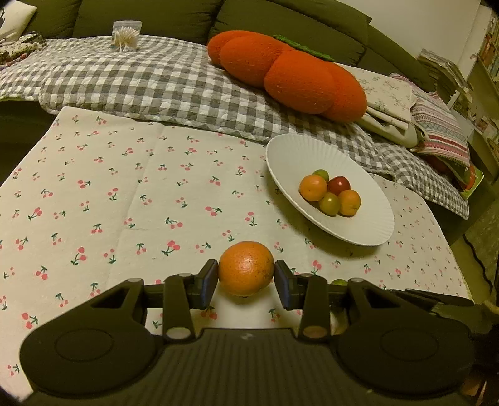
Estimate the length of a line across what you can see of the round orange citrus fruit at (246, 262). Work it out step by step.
Real size ≈ 3.7 cm
Edge pixels: (246, 241), (246, 297)
Apparent size = 297 − 241 = 56 px
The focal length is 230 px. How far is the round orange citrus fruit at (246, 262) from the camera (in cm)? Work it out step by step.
Depth = focal length × real size ÷ apparent size = 230 × 3.7 ÷ 56 = 15.2 cm
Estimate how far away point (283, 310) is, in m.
0.189
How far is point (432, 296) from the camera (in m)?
0.161
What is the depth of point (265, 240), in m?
0.237
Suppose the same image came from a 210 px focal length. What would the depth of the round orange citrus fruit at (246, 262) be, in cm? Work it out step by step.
Depth = focal length × real size ÷ apparent size = 210 × 3.7 ÷ 56 = 13.9 cm
